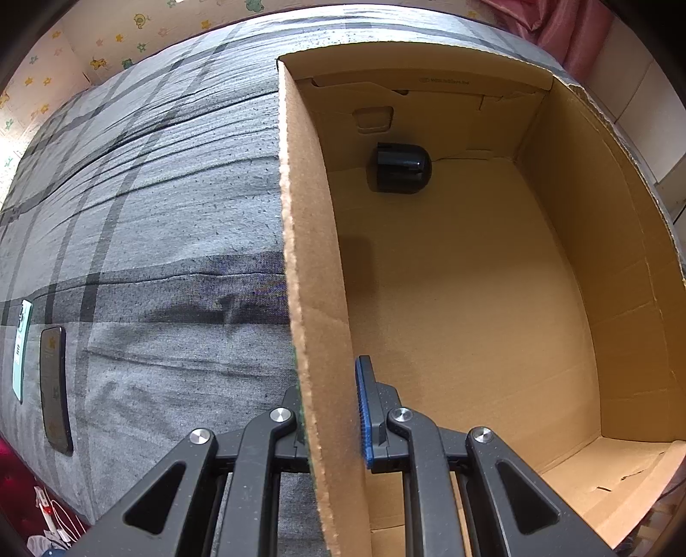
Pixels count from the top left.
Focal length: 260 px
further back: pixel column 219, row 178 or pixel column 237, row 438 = Pixel column 219, row 178.
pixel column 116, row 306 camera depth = 18.2 cm.
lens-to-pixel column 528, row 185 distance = 18.9 cm.
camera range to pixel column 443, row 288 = 17.0 cm.
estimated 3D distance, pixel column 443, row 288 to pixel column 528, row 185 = 15.2 cm.
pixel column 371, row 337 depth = 16.5 cm.
